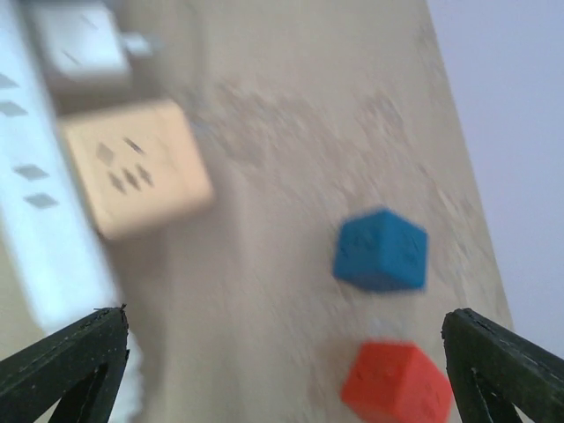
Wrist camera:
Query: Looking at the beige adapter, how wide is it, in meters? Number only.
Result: 0.056
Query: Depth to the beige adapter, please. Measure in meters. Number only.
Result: 0.163
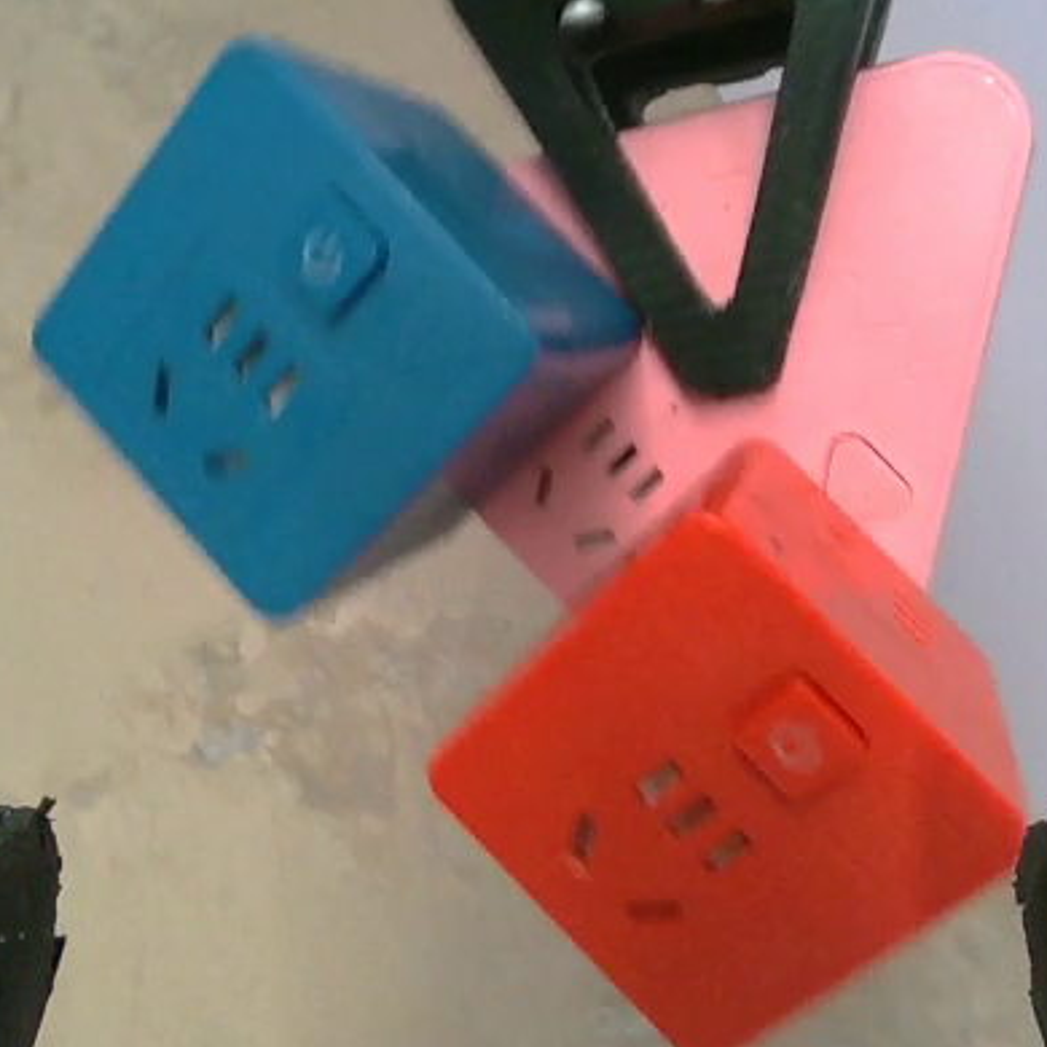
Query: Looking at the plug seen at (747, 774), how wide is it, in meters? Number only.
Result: 0.075
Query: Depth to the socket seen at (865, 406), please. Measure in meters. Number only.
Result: 0.174
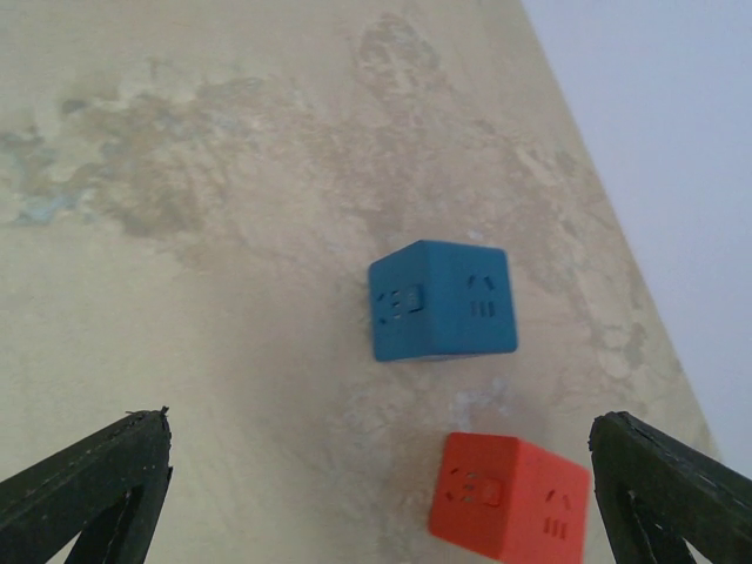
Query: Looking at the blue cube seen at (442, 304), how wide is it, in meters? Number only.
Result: 0.079
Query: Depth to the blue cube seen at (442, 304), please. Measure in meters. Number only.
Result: 0.228
